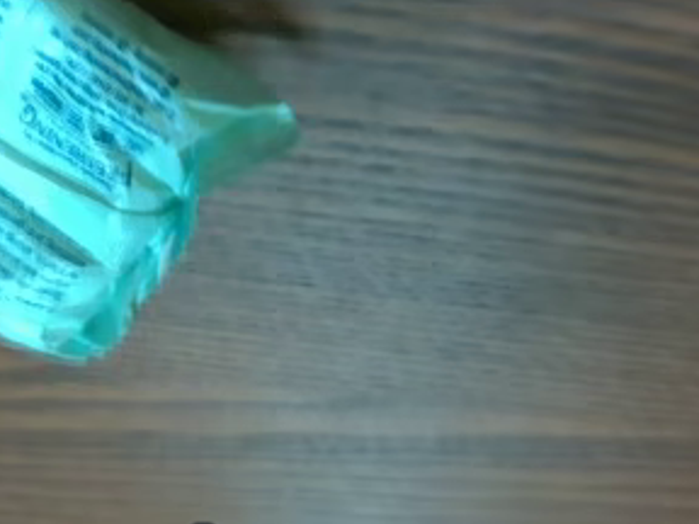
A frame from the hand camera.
The point at (81,54) lies at roughly 4 in from the camera.
The image puts the point at (253,192) at a depth of 6 in.
The point at (685,183) has a depth from the camera of 6 in.
Between the point at (435,88) and the point at (377,476), the lens is nearest to the point at (435,88).
